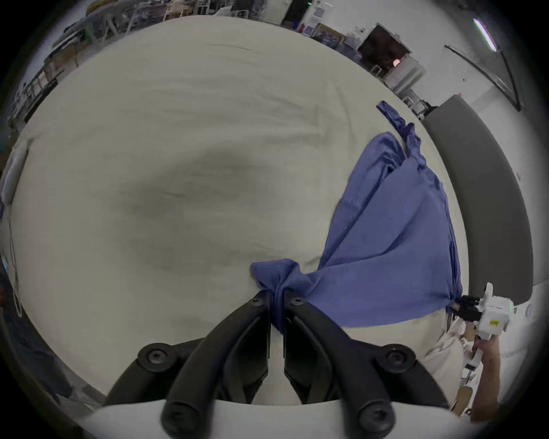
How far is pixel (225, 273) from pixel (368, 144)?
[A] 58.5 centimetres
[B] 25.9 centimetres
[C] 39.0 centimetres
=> B
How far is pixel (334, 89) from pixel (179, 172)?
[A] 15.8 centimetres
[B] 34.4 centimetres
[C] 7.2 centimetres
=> B
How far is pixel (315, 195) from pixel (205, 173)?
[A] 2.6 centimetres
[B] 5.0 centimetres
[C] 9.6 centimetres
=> C
